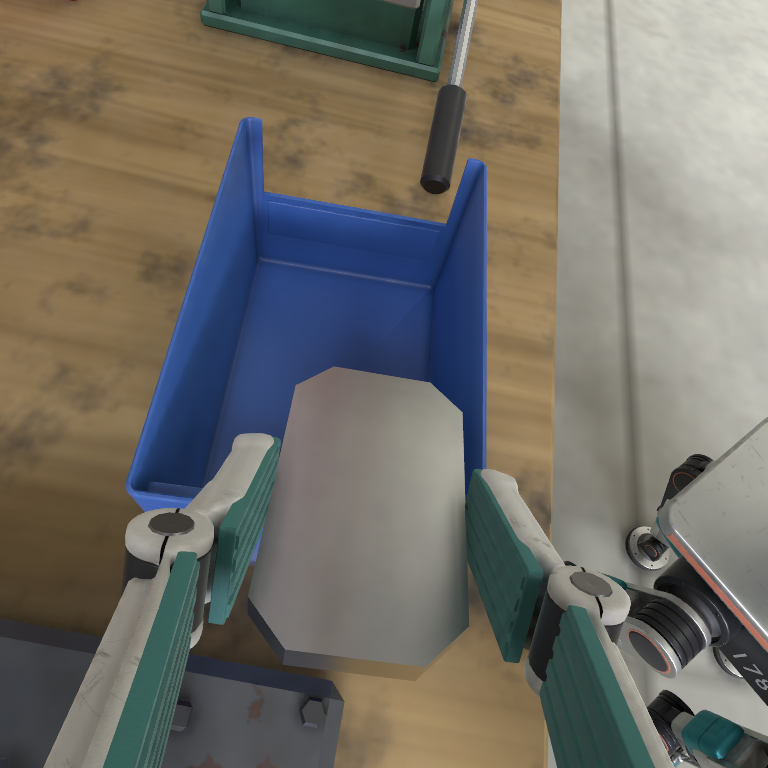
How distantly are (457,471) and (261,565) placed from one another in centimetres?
6.9

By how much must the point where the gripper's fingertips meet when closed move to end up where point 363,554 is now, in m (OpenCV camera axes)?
(-0.003, 0.012, 0.001)

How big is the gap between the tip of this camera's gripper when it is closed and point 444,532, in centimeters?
2.5

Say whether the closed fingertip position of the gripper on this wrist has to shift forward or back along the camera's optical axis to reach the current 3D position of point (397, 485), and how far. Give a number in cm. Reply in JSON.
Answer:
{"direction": "forward", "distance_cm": 1.9}

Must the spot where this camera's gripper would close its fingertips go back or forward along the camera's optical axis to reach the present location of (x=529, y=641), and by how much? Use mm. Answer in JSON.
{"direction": "back", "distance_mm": 28}

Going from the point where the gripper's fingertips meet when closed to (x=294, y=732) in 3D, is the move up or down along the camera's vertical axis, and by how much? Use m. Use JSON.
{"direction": "down", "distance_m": 0.127}

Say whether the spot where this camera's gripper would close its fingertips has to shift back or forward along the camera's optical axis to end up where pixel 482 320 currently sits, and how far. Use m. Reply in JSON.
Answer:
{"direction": "forward", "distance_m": 0.137}

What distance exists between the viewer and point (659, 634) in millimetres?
752

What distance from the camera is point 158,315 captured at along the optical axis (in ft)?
1.382

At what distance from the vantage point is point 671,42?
2398 mm

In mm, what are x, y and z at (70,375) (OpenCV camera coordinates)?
(-206, -6, 390)

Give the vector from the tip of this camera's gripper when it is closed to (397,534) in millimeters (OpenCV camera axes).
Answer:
(7, 7, 8)

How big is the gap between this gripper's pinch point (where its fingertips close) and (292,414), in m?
0.049

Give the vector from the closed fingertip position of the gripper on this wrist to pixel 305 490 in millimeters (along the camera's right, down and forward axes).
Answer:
(-21, -5, 12)

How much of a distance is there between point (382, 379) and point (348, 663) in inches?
3.85

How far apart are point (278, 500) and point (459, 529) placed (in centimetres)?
5.5

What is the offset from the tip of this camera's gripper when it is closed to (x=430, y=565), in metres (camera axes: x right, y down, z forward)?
(0.017, 0.015, 0.003)

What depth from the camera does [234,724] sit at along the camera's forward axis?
0.908ft

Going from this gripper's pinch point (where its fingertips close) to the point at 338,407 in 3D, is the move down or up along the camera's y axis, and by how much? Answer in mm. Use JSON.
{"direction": "up", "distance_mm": 29}

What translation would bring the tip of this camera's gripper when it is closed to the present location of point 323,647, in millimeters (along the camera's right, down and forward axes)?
(-12, 30, -17)
